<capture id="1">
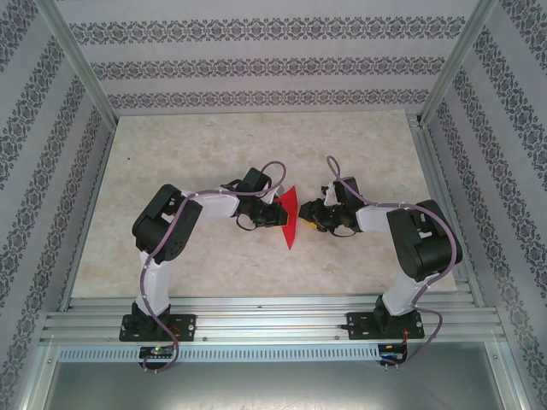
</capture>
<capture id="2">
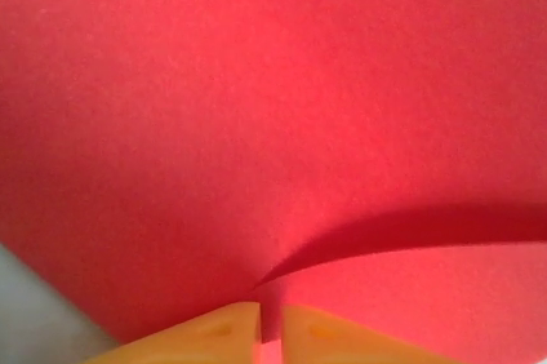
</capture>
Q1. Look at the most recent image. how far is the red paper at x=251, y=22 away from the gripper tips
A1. Around 55 millimetres.

